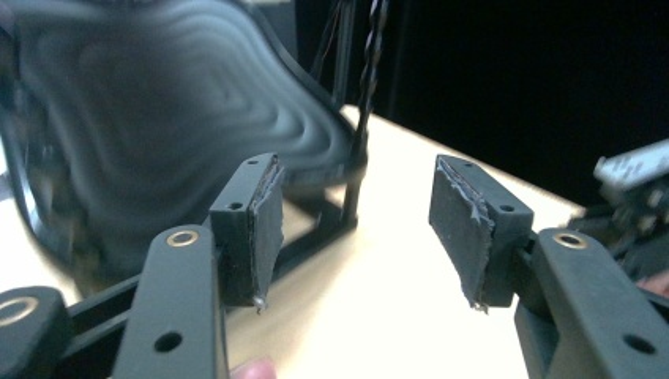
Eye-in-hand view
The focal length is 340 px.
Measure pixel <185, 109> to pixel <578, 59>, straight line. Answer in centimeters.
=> approx 85.9 cm
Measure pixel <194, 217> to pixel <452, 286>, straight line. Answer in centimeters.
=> approx 25.5 cm
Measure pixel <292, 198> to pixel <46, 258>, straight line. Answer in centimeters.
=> approx 26.3 cm
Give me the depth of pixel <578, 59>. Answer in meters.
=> Its depth is about 0.770 m.
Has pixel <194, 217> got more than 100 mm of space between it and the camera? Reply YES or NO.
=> YES
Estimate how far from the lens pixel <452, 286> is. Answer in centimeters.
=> Pixel <452, 286> sits about 34.8 cm away.
